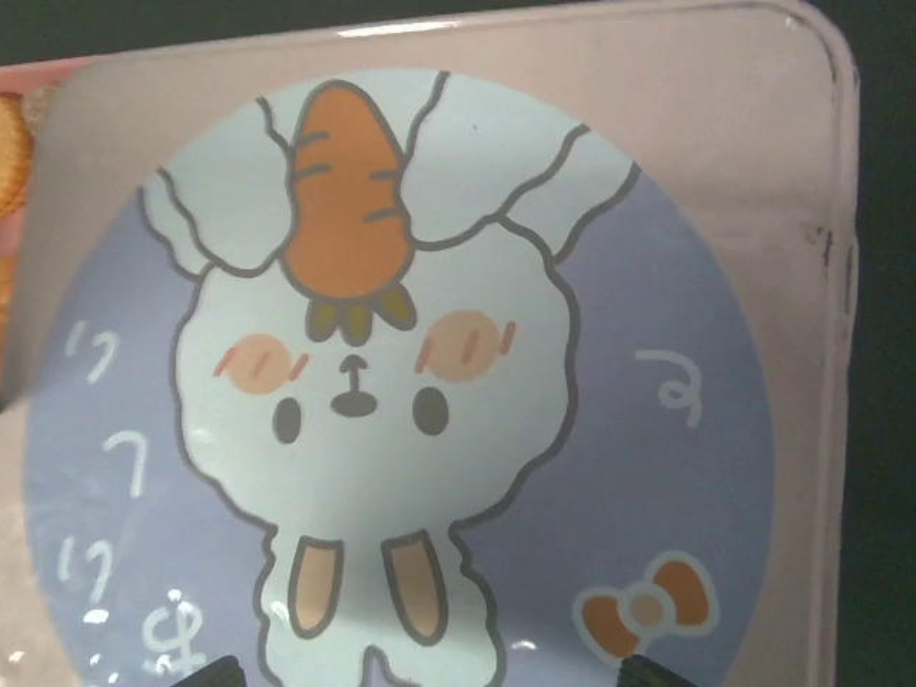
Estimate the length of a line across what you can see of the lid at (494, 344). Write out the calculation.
Physical size ≈ 17.9 cm
Opposite edges: (6, 344), (848, 344)
Size in the image = 848 - 6 = 842 px
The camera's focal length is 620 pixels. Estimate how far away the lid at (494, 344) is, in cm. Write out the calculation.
Distance = focal length * physical size / size in the image = 620 * 17.9 / 842 = 13.2 cm
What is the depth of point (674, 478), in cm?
11.1
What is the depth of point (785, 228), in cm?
10.8
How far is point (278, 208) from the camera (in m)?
0.137
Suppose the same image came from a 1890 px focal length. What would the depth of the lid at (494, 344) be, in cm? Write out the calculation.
Distance = focal length * physical size / size in the image = 1890 * 17.9 / 842 = 40.2 cm
